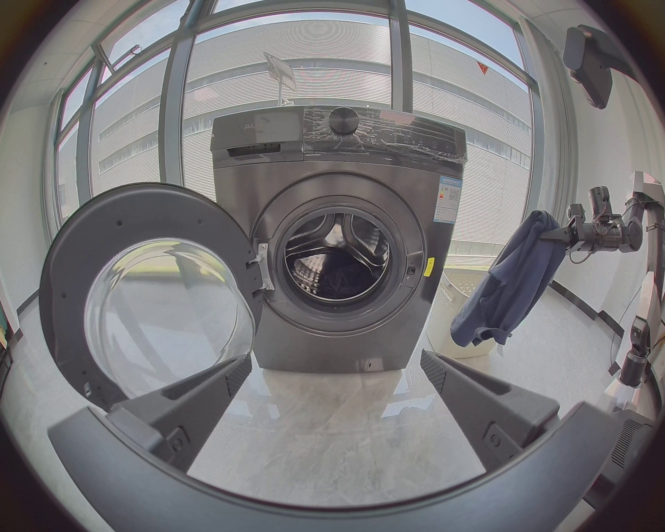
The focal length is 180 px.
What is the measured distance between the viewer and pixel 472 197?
3.664 feet

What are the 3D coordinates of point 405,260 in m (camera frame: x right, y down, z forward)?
(0.186, -0.012, 0.442)

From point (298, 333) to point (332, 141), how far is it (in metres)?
0.514

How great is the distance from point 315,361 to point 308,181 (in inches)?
22.38

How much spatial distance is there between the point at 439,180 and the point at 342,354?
0.587 m

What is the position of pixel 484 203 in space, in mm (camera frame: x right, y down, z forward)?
(1222, -499, 1137)

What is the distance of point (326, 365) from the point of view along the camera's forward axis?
0.608 meters

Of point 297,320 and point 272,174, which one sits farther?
point 297,320

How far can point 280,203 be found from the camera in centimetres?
37.5

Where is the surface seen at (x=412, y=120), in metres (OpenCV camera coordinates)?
(0.169, -0.307, 0.295)

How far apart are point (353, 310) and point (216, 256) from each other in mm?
377

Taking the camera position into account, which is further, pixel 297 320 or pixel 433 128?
pixel 297 320

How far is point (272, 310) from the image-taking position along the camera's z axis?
0.491 metres

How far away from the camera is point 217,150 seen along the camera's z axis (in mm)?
305

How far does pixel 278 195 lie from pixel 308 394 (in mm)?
647

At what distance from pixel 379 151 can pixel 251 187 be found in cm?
27.9

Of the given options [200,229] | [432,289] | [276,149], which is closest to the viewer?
[200,229]

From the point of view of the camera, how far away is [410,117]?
294 millimetres

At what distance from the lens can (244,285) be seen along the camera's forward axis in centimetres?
37.0

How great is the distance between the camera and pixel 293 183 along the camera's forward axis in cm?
35.4

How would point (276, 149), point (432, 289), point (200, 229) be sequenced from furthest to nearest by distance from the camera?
1. point (432, 289)
2. point (276, 149)
3. point (200, 229)

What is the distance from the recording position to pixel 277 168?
1.106 ft

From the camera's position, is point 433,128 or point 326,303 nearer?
point 433,128
